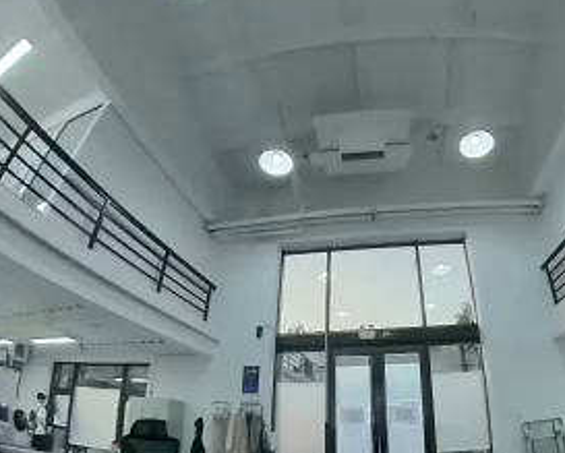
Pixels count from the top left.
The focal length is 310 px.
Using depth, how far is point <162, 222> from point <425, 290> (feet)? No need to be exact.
14 feet

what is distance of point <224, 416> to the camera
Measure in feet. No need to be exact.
13 feet

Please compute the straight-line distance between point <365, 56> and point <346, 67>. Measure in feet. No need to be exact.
1 foot

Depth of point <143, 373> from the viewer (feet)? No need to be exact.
18 feet

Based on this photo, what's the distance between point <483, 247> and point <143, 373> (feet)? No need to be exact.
21 feet

